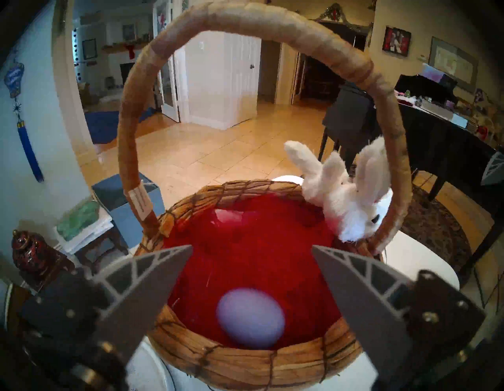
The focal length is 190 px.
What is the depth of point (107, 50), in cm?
392.7
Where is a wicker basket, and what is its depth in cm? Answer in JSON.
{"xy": [245, 362], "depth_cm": 10.1}
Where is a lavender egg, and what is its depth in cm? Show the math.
Pixel: (250, 318)
Edges: (219, 300), (282, 335)
Span in pixels = sqrt((282 - 219)^2 + (335 - 300)^2) = 72 px
Actual span ≈ 4.9 cm
Distance from the camera = focal length * actual span / span in pixels = 190 * 4.9 / 72 = 12.9 cm
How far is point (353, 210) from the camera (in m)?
0.168
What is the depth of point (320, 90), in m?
4.846
